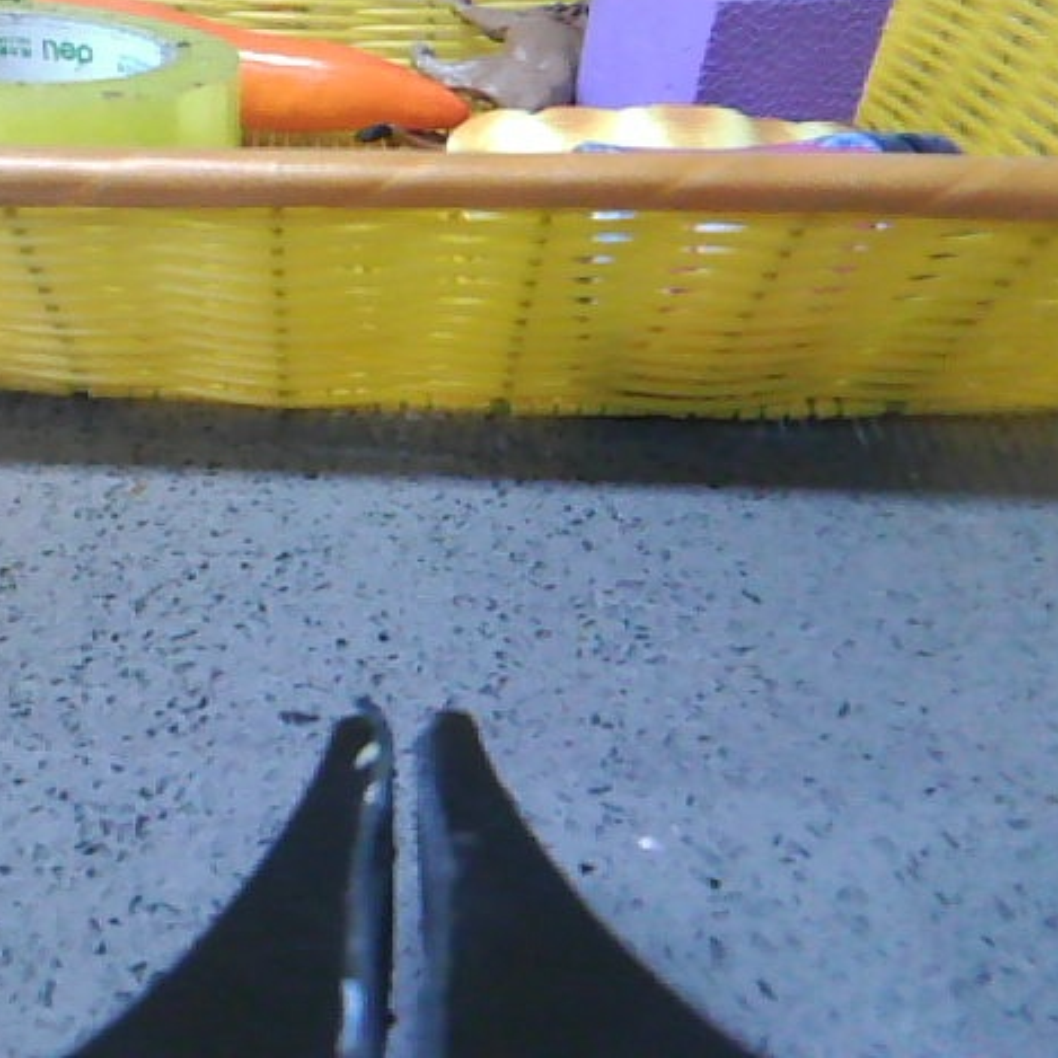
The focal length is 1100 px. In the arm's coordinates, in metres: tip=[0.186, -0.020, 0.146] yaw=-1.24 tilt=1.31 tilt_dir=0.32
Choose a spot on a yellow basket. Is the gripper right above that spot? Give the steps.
Yellow basket: at (278, 278)
Spot straight below the gripper: (389, 1014)
Error right in the image ≈ -0.020 m
Error up in the image ≈ 0.109 m
Image right, in the arm's axes = (cos(yaw), sin(yaw)) = (cos(-1.24), sin(-1.24)) = (0.325, -0.946)
Image up, in the arm's axes = (-sin(yaw), cos(yaw)) = (0.946, 0.325)
Move = error right × image right + error up × image up = -0.020 × (0.325, -0.946) + 0.109 × (0.946, 0.325) = (0.097, 0.054) m
Goal = tip + move = (0.186, -0.020) + (0.097, 0.054) = (0.283, 0.034) m
Distance to move = √(0.097² + 0.054²) = 0.111 m
Lined up (within 0.02 m)? 0.111 ≥ 0.02, so no
